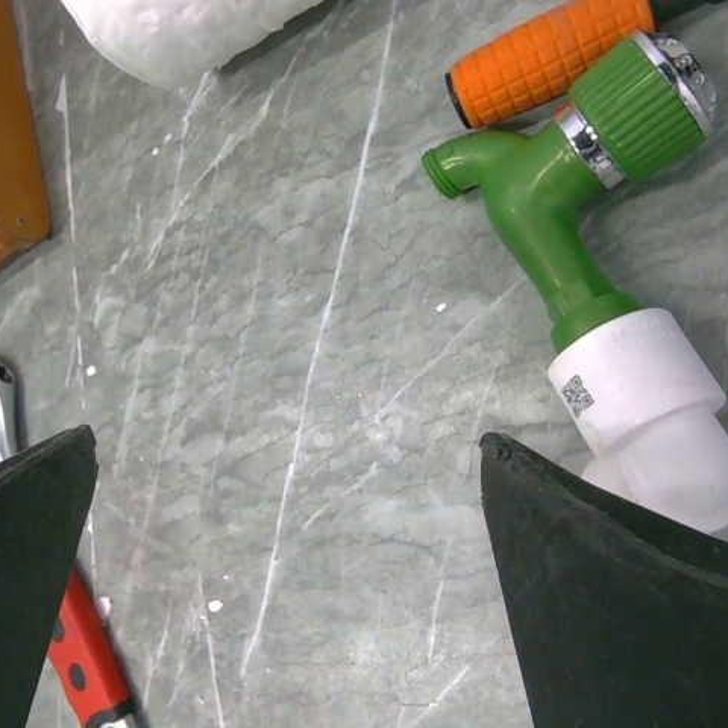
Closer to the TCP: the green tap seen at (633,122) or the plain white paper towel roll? the green tap
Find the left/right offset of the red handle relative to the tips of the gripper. left: 10.8 centimetres
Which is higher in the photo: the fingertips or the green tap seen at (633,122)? the green tap seen at (633,122)
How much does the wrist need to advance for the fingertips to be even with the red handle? about 1.6 centimetres
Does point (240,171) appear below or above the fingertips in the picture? above
